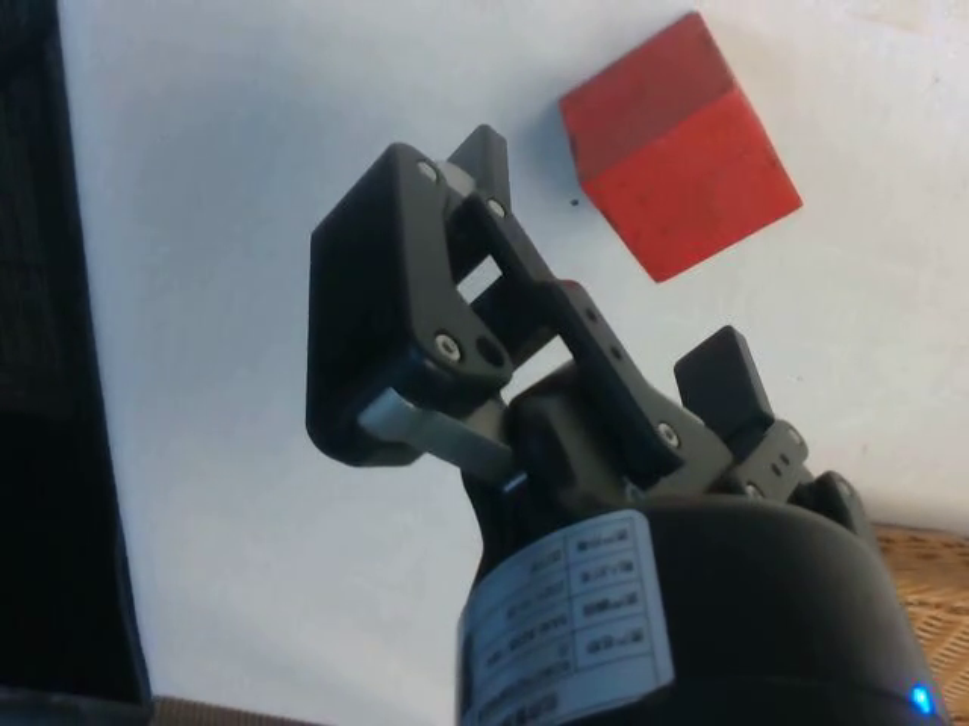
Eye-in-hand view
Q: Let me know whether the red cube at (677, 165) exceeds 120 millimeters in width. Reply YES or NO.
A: NO.
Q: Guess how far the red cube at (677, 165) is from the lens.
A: 10.3 inches.
